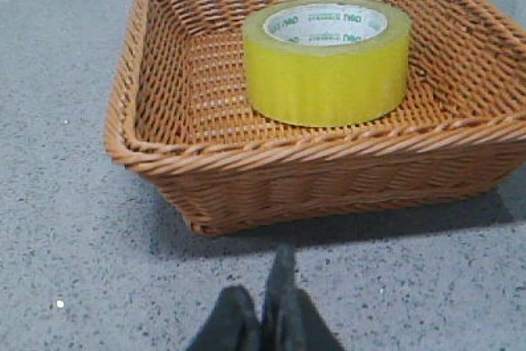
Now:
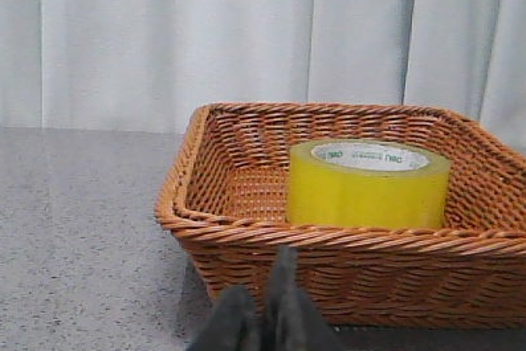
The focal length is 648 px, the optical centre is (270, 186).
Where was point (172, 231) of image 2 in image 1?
[126, 165]
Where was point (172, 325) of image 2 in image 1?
[145, 240]
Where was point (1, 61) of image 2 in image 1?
out of view
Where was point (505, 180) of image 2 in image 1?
[468, 30]
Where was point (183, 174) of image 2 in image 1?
[130, 81]
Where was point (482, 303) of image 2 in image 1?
[444, 183]
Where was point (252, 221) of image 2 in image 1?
[205, 143]
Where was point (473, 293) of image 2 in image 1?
[434, 176]
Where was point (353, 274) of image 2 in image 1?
[313, 179]
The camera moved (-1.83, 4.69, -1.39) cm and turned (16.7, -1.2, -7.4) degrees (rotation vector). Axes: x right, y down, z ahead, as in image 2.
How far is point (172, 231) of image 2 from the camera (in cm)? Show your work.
Match in image 1: (126, 165)
Lens distortion: small
With the camera's turn undone = (126, 165) rotated by (-16.7, 1.2, 7.4) degrees = (128, 338)
Shift in y = 338 - 231 = 107 px
Pixels from centre = 338 - 186 = 152 px
Depth = (focal length * move down - pixels from centre * move ahead) / shift = (648 * 4.69 - 152 * (-1.39)) / 107 = (3039.12 - (-211.28)) / 107 = 3250.4 / 107 = 30.4 cm
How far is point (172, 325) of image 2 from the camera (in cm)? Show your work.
Match in image 1: (145, 240)
Lens distortion: small
With the camera's turn undone = (145, 240) rotated by (-16.7, 1.2, 7.4) degrees = (132, 422)
Shift in y = 422 - 325 = 97 px
Pixels from centre = 422 - 186 = 236 px
Depth = (focal length * move down - pixels from centre * move ahead) / shift = (648 * 4.69 - 236 * (-1.39)) / 97 = (3039.12 - (-328.04)) / 97 = 3367.16 / 97 = 34.7 cm
